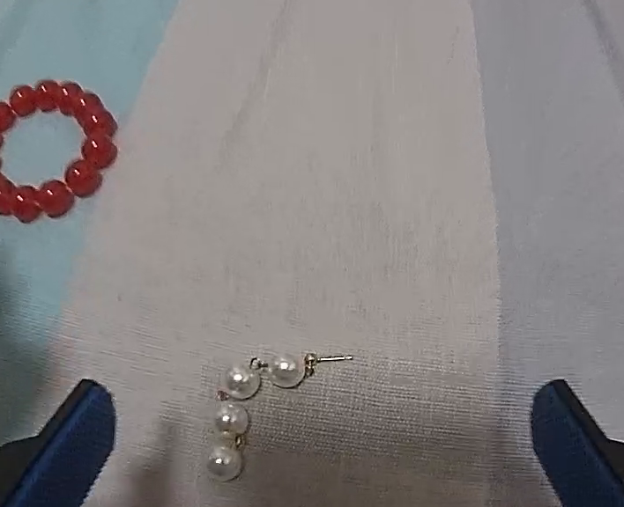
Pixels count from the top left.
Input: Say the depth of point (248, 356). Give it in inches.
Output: 6.7 in
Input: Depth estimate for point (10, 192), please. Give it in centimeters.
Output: 19.8 cm
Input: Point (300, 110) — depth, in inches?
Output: 8.3 in
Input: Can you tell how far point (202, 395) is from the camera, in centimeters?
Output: 16.5 cm
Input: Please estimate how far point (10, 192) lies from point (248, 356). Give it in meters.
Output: 0.122 m
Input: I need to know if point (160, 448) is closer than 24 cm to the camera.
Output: yes
